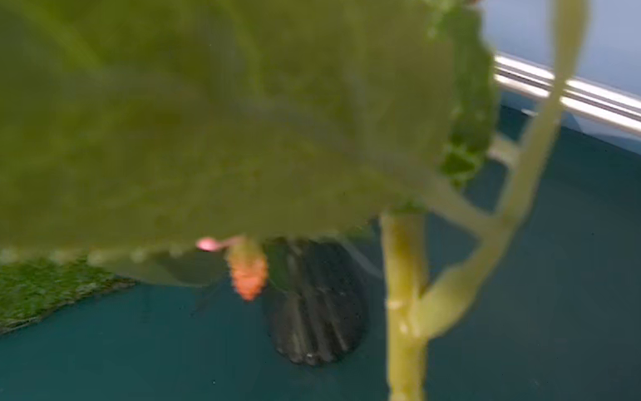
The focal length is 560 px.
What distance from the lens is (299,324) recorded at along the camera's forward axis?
1.695ft

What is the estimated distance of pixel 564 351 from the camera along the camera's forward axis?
1.738ft

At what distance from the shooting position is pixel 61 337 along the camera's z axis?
64.1cm

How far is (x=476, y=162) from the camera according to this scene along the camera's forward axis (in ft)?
0.273

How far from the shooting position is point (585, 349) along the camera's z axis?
526mm

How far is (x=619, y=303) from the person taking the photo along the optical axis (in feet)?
1.803

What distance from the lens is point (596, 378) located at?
507mm
